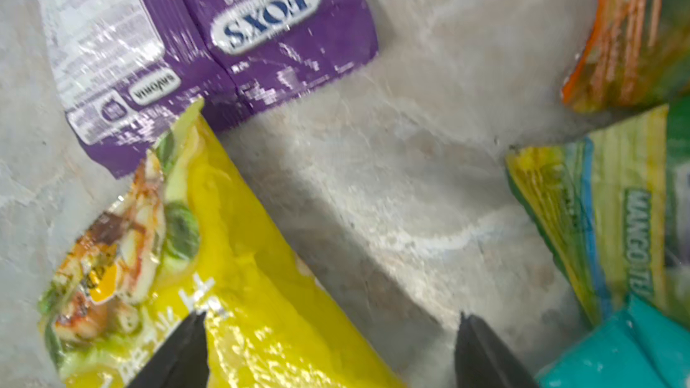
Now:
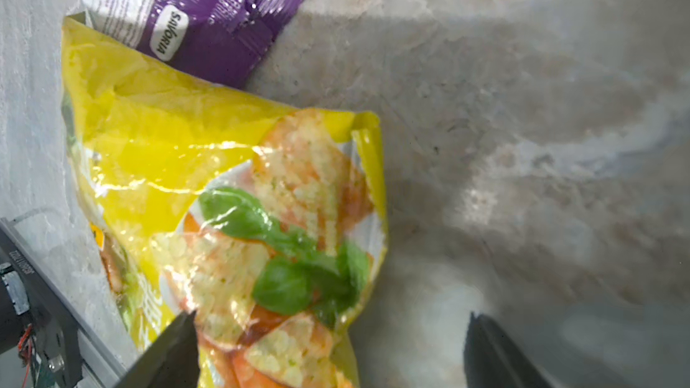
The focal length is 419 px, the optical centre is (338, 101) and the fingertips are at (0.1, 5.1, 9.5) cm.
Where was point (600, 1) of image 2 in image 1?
[455, 175]
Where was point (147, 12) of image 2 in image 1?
[142, 65]
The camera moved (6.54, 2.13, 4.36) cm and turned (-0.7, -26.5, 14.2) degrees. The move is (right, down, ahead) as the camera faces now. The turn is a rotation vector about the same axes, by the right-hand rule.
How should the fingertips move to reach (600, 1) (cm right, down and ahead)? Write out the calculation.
In image 1: (455, 175)
Lens distortion: small
Corrected for the turn = (455, 175) rotated by (0.7, 26.5, -14.2) degrees = (735, 122)
Parallax in x = 735 - 600 = 135 px
Pixels from centre = 735 - 338 = 397 px
Depth = (focal length · move right - pixels from centre · move ahead) / parallax = (419 · 6.54 - 397 · 4.36) / 135 = (2740.26 - 1730.92) / 135 = 1009.34 / 135 = 7.5 cm
Right of the camera = (x - centre x) · depth / focal length = (600 - 338) · 7.5 / 419 = 4.7 cm
Down from the camera = (y - centre y) · depth / focal length = (1 - 101) · 7.5 / 419 = -1.8 cm
From the fingertips = (right, down, depth) - fingertips = (4.7, -1.8, 7.5) - (0.1, 5.1, 9.5) = (4.6, -6.9, -2.0) cm
Would closing now pinch that exact spot? no
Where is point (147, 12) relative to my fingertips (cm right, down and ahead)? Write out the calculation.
In image 1: (142, 65)
Lens distortion: small
Corrected for the turn = (142, 65) rotated by (0.7, 26.5, -14.2) degrees = (344, 85)
Parallax in x = 344 - 147 = 197 px
Pixels from centre = 344 - 338 = 6 px
Depth = (focal length · move right - pixels from centre · move ahead) / parallax = (419 · 6.54 - 6 · 4.36) / 197 = (2740.26 - 26.16) / 197 = 2714.1 / 197 = 13.8 cm
Right of the camera ≈ -6.3 cm
Down from the camera ≈ -2.7 cm
From the fingertips = (right, down, depth) - fingertips = (-6.3, -2.7, 13.8) - (0.1, 5.1, 9.5) = (-6.4, -7.8, 4.3) cm
Would closing now pinch that exact spot? no
